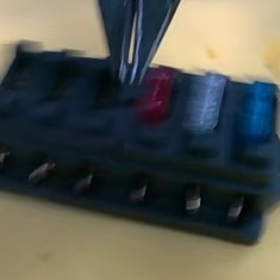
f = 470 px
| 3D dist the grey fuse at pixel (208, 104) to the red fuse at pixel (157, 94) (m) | 0.016 |
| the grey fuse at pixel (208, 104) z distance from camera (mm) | 147 |
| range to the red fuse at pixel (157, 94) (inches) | 5.9 |
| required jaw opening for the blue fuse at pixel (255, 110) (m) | 0.011 |
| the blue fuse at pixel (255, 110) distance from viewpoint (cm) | 14.3 |
